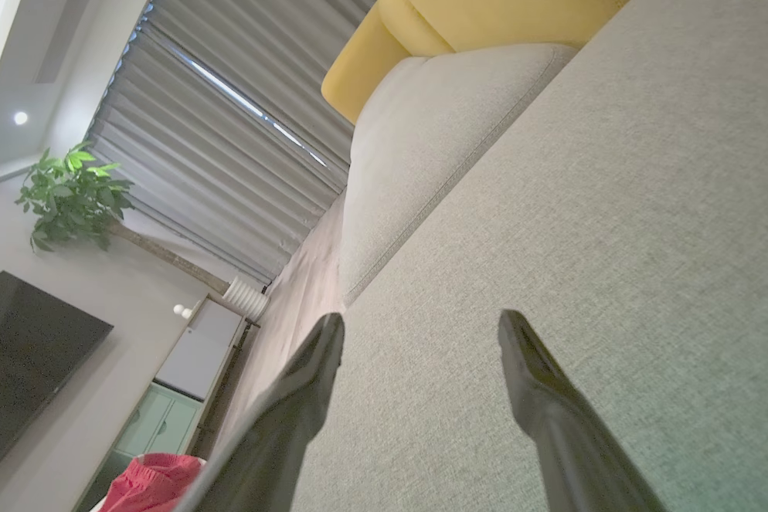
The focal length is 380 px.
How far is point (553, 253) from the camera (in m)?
0.220
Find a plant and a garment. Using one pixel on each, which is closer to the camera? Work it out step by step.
Plant: pixel (71, 197), depth ~ 265.2 cm
Garment: pixel (139, 499), depth ~ 40.7 cm
Comparison: 40.7 < 265.2
Closer to the camera: garment
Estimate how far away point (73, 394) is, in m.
2.180
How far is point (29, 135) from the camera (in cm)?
295.9
